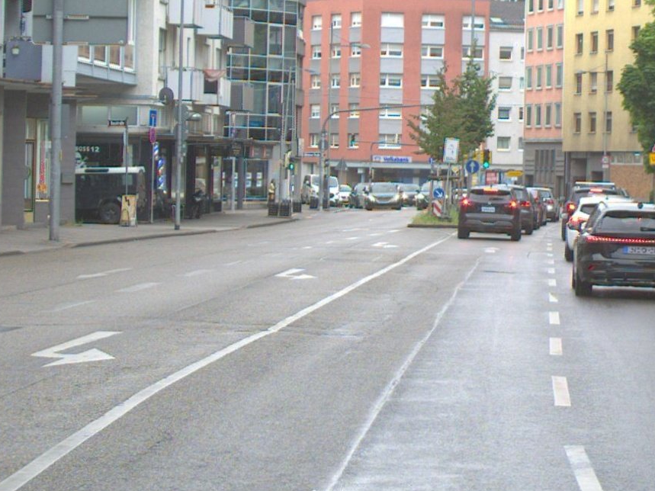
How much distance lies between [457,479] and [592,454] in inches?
74.9

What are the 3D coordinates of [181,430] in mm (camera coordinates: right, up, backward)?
(-919, -1153, -16375)

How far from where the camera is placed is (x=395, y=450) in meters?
16.5

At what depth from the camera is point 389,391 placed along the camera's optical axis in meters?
20.2

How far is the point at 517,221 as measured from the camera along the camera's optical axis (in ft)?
251

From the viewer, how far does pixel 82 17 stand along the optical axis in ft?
219

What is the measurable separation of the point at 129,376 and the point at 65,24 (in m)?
47.4

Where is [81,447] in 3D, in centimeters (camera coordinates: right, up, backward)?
(-143, -116, -1516)

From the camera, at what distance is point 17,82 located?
67259mm

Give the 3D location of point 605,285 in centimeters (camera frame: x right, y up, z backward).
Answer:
(415, -59, -3903)

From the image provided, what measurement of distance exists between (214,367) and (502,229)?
55469 mm

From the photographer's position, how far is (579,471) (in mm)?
15178

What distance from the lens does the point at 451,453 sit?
16.0 meters

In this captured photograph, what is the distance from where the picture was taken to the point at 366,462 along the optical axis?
1528cm

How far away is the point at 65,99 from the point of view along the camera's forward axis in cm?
7515

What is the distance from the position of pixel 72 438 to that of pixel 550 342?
40.7 feet
